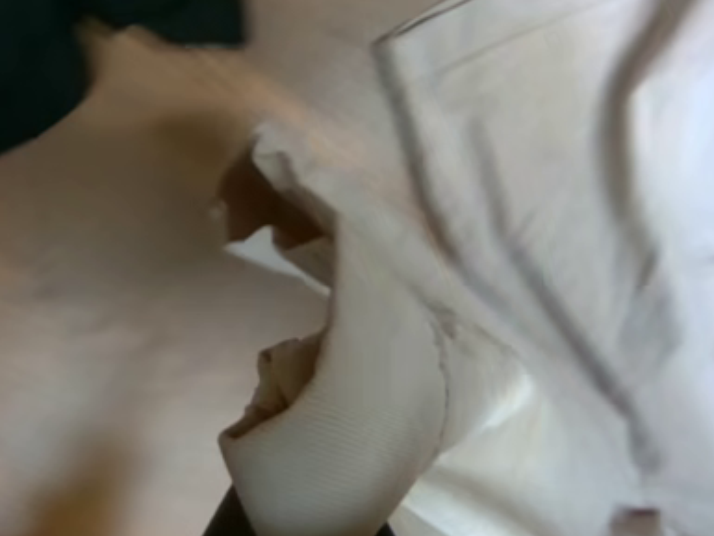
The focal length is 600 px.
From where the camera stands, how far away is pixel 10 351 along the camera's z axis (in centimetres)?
33.9

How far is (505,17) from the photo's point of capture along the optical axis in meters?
0.341

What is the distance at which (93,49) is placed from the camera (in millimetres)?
306

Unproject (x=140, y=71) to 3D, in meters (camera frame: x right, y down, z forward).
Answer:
(-0.116, -0.105, 0.313)

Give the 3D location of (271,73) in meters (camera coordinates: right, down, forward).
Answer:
(-0.047, -0.106, 0.325)

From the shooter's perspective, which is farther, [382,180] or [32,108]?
[382,180]

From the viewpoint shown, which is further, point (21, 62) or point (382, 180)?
point (382, 180)

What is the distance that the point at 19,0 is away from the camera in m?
0.275

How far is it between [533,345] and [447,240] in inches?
3.58

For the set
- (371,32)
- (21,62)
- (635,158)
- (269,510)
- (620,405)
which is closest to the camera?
(269,510)

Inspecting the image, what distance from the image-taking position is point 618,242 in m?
0.382

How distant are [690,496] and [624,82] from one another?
0.943 ft

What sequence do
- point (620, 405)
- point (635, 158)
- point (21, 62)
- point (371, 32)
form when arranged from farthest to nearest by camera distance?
1. point (620, 405)
2. point (635, 158)
3. point (371, 32)
4. point (21, 62)

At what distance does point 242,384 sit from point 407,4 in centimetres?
24.1

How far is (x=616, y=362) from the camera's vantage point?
1.309 feet

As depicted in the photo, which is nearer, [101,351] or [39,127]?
[39,127]

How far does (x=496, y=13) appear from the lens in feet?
1.113

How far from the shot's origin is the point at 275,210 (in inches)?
13.60

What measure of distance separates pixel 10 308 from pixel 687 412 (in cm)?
43.3

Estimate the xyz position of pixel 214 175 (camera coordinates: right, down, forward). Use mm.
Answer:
(-81, -52, 335)

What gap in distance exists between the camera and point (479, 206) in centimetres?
36.1

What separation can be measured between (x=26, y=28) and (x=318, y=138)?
0.158 m

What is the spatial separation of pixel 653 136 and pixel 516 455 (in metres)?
0.214
